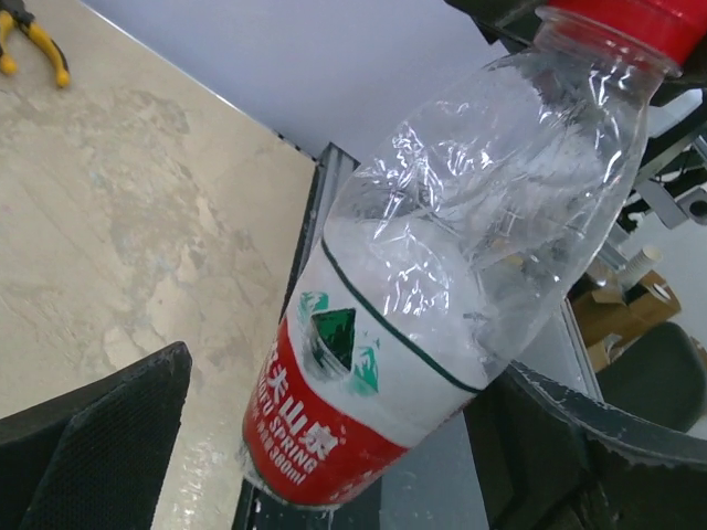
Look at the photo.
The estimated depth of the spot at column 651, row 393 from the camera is 56in.
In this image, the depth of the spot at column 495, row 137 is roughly 3in.
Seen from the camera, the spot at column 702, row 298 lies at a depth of 90in.
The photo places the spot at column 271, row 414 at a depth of 4in.
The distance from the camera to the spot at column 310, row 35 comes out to 24in.
